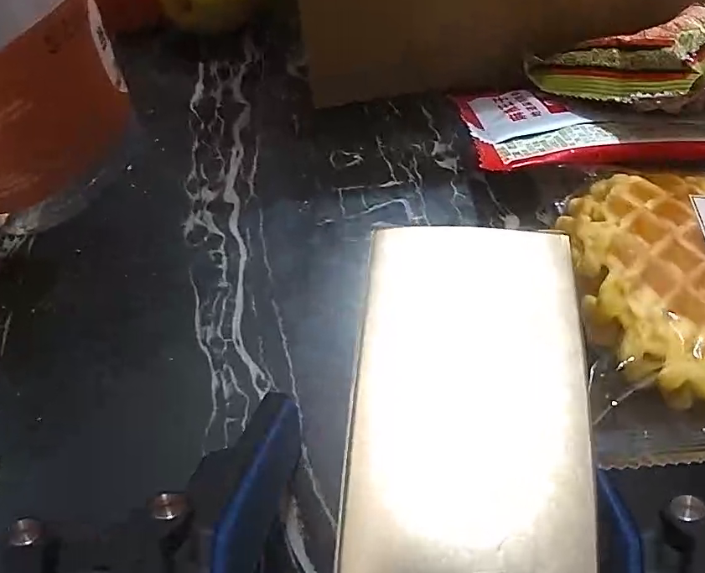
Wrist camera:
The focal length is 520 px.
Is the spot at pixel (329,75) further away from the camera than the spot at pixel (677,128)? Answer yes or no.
Yes.
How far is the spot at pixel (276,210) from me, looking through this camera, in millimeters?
169 mm.
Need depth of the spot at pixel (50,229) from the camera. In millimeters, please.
176 mm.
